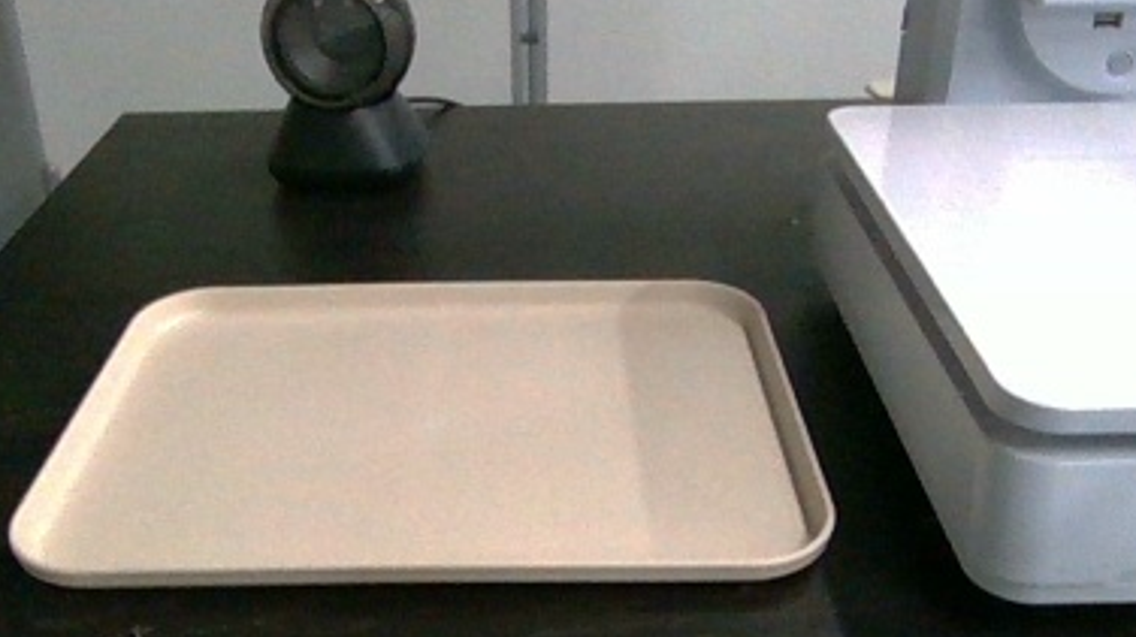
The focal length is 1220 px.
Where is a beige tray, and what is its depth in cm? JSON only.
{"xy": [355, 433], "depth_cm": 50.9}
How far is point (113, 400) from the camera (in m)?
0.53
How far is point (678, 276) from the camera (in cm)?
62.8
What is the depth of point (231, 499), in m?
0.47
